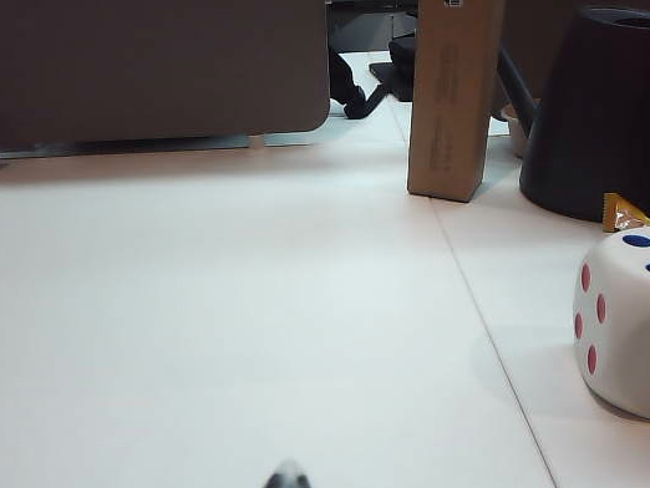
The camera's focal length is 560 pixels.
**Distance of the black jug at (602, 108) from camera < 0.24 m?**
nope

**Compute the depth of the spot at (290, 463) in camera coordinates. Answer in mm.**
290

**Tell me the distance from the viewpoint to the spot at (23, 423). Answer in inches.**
12.9

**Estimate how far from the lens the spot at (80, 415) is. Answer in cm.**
33.1

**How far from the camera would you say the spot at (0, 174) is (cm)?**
72.4

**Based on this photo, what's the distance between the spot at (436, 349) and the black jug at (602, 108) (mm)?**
292

